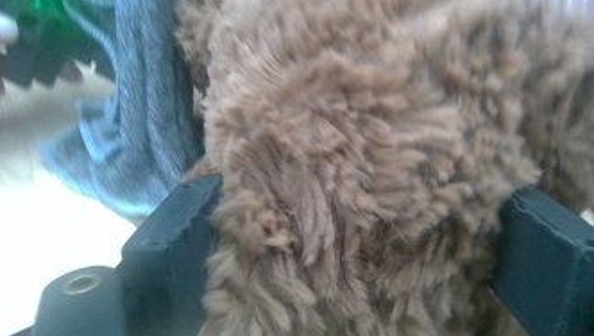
- what depth is the spot at pixel (342, 310) at
- 8.1cm
- Tell me if the spot at pixel (401, 183) is beyond 5cm from the camera. Yes or no?
- Yes
- Estimate how far from the lens the spot at pixel (587, 50) is.
- 8.0cm
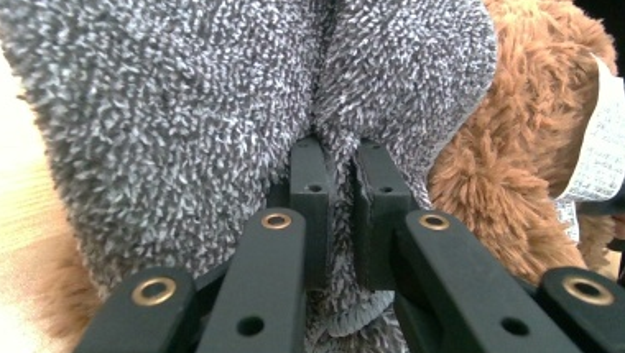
- what depth is the spot at pixel (523, 123) at
- 15.6cm
- Tell me if the spot at pixel (219, 97) is beyond 20cm from the camera. Yes or no?
- No
- Estimate how far from the lens the spot at pixel (313, 322) is.
- 9.9cm
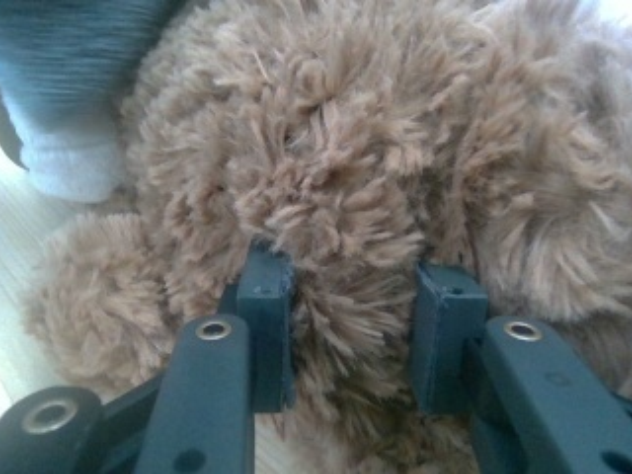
- what depth is the spot at pixel (563, 42) at
- 8.0cm
- Tell me if the spot at pixel (220, 160) is beyond 20cm from the camera. Yes or no?
- No
- Estimate how far from the lens the spot at pixel (129, 328) is.
- 11.7cm
